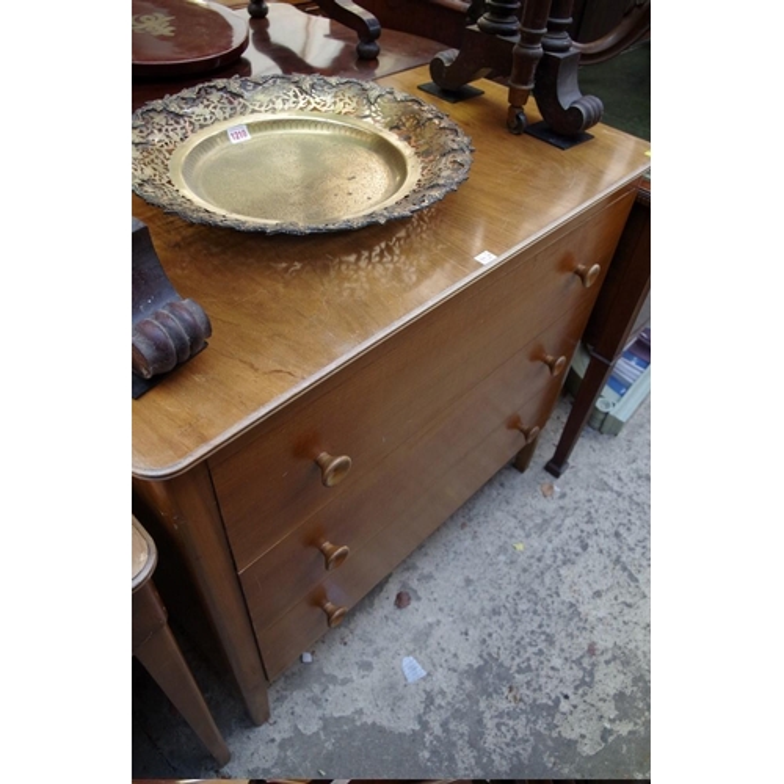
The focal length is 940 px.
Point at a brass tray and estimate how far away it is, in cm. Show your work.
Pixel: (295, 154)
Opposite edges: (132, 151), (471, 154)
Size in the image = sqrt((471 - 132)^2 + (154 - 151)^2) = 339 px
Physical size ≈ 38.0 cm
Depth = focal length * physical size / size in the image = 940 * 38.0 / 339 = 105.4 cm
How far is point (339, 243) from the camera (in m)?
0.973
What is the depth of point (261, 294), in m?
0.906
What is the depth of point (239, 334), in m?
0.865
